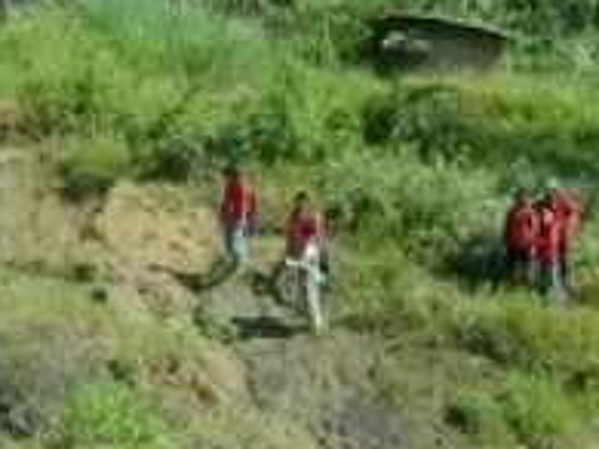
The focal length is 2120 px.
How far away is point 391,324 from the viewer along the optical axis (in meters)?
20.8

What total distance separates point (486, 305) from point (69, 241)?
4496 millimetres

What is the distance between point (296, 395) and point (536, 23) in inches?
779

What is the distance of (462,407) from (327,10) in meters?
14.8

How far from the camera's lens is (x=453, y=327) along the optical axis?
68.1ft

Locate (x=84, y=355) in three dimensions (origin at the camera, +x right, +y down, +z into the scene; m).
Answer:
(-1.87, 1.13, 18.30)

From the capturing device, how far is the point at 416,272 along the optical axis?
2200cm

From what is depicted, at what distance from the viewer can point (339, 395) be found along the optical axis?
1959cm

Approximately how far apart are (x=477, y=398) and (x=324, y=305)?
2230mm

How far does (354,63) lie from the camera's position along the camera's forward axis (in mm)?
30658

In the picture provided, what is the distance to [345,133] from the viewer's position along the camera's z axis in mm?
25279

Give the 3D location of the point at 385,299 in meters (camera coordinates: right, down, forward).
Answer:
(0.86, 0.75, 21.15)

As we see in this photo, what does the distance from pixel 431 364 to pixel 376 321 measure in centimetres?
88

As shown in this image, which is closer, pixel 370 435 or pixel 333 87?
pixel 370 435

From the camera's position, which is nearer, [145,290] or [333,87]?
[145,290]

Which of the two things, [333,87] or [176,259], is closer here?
[176,259]

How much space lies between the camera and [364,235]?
2293cm

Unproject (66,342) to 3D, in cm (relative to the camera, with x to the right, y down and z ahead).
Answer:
(-203, 103, 1838)

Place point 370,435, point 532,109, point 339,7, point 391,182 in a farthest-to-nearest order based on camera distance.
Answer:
point 339,7
point 532,109
point 391,182
point 370,435

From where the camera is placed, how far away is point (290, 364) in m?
19.8

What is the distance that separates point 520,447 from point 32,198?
22.4 feet

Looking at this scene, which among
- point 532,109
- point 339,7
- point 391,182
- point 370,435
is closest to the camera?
point 370,435

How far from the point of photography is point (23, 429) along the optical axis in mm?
17114
